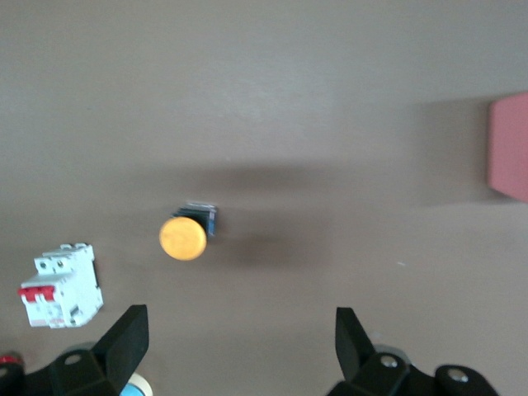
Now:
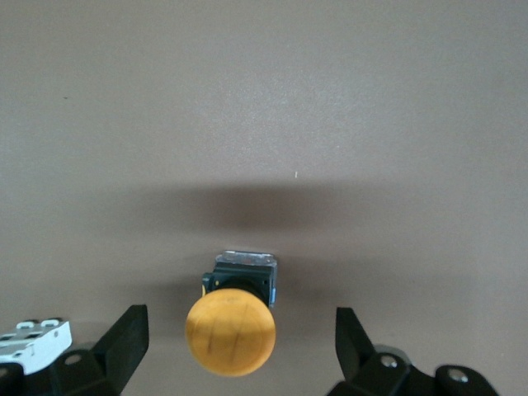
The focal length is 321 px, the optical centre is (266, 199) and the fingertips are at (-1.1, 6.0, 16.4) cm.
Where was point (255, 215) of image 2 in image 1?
[204, 182]
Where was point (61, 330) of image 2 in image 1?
[88, 250]
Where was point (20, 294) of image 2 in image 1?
[61, 228]
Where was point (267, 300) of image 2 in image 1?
[205, 227]
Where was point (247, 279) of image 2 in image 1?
[195, 216]
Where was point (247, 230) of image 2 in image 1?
[199, 191]
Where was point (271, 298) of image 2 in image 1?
[211, 228]
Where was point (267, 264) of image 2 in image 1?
[208, 210]
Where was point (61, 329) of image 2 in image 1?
[88, 249]
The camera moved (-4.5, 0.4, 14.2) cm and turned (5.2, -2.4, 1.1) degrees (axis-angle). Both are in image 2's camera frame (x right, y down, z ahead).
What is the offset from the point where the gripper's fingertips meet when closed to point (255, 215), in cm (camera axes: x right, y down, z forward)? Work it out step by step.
Same point in image 1: (204, 182)
Lens distortion: small
With the camera's turn undone = (204, 182) rotated by (-5.2, 2.4, -1.1) degrees = (218, 212)
Shift in x = 218 - 255 = -37 px
Pixels from centre = 218 - 266 = -48 px
Depth = (focal length · move right - pixels from centre · move ahead) / shift = (321 · (-4.5) - (-48) · 14.2) / (-37) = (-1444.5 - (-681.6)) / (-37) = -762.9 / (-37) = 20.6 cm
Right of the camera = (x - centre x) · depth / focal length = (255 - 266) · 20.6 / 321 = -0.7 cm
Down from the camera = (y - centre y) · depth / focal length = (215 - 199) · 20.6 / 321 = 1.0 cm
Offset = (right, down, depth) - fingertips = (-0.7, 1.0, 20.6) - (-1.1, 6.0, 16.4) = (0.4, -5.0, 4.2) cm
Would closing now pinch that exact spot? no
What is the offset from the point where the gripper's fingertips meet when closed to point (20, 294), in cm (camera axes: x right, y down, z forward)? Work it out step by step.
Same point in image 1: (61, 228)
Lens distortion: small
With the camera's turn undone = (61, 228) rotated by (-5.2, 2.4, -1.1) degrees = (78, 260)
Shift in x = 78 - 20 = 58 px
Pixels from centre = 78 - 266 = -188 px
Depth = (focal length · move right - pixels from centre · move ahead) / shift = (321 · (-4.5) - (-188) · 14.2) / 58 = (-1444.5 - (-2669.6)) / 58 = 1225.1 / 58 = 21.1 cm
Right of the camera ≈ -16.4 cm
Down from the camera ≈ 6.4 cm
Offset = (right, down, depth) - fingertips = (-16.4, 6.4, 21.1) - (-1.1, 6.0, 16.4) = (-15.3, 0.4, 4.7) cm
Would closing now pinch that exact spot? no
